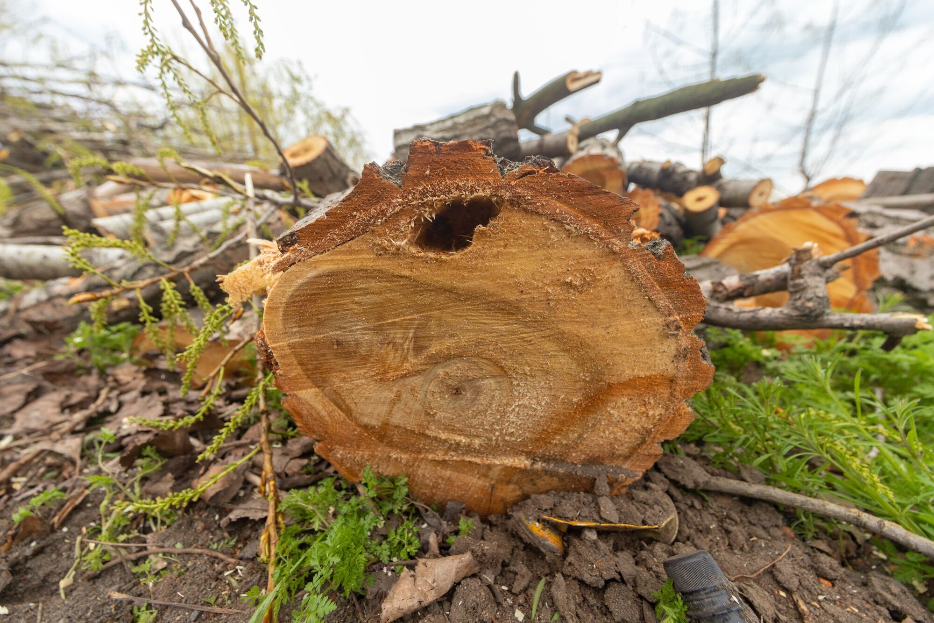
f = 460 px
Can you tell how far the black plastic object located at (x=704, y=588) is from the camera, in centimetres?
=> 32.3 centimetres.
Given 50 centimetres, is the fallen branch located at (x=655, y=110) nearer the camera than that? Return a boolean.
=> False
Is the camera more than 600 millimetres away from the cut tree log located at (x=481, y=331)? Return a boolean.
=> False
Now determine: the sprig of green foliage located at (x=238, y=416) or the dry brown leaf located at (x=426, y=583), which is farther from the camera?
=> The sprig of green foliage.
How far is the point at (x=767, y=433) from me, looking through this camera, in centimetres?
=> 46.2 centimetres.
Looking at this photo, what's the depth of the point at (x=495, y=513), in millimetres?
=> 427 millimetres.
